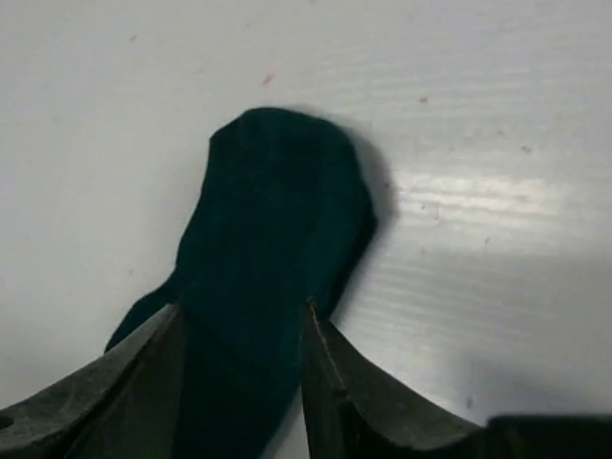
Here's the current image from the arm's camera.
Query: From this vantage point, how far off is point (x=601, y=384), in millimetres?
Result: About 158 mm
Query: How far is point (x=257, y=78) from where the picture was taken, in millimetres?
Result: About 239 mm
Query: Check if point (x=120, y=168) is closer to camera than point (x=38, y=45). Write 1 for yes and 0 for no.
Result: 1
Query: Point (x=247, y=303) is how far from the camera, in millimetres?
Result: About 227 mm
